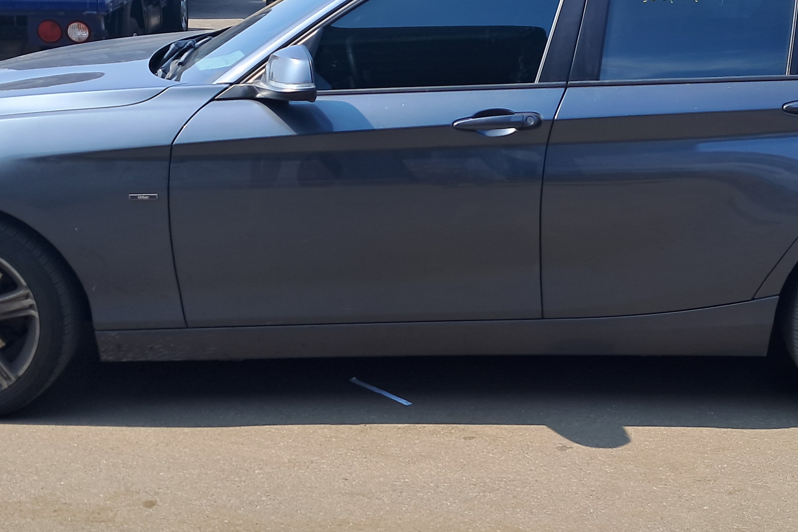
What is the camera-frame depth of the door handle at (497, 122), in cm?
335.9
